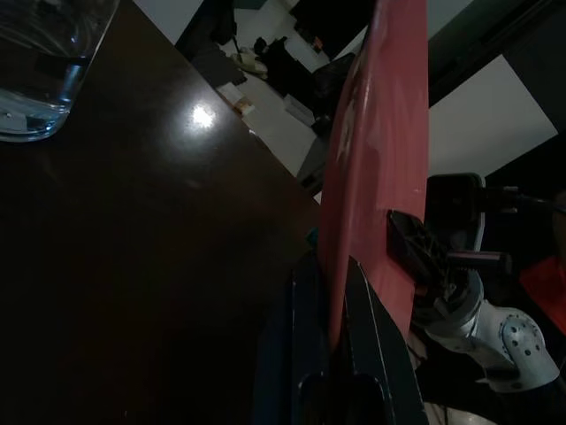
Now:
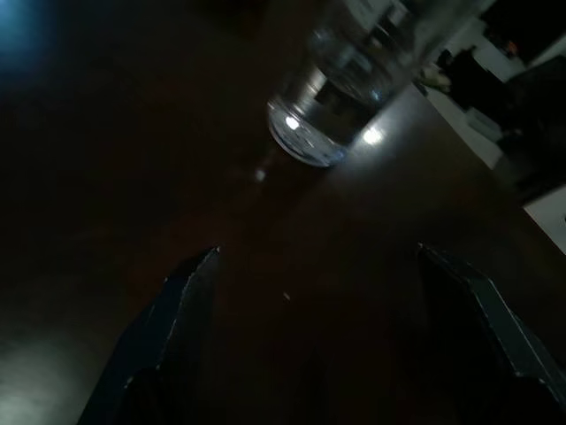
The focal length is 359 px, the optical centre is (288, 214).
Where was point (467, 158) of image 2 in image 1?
[243, 137]
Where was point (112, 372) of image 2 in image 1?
on the gripper
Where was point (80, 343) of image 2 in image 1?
out of view
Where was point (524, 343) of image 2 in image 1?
on the gripper
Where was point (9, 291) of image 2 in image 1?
out of view
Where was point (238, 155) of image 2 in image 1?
out of view
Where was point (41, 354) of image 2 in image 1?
out of view
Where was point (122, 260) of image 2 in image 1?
out of view
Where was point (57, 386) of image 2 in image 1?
out of view
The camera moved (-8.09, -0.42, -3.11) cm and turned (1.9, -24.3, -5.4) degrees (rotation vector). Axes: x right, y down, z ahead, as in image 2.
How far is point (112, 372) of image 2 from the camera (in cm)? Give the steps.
Match in image 1: it moves with the camera, so can't triangulate
Depth ≈ 6.3 cm
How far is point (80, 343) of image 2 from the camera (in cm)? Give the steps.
Match in image 1: out of view, so can't triangulate
Depth ≈ 13.4 cm
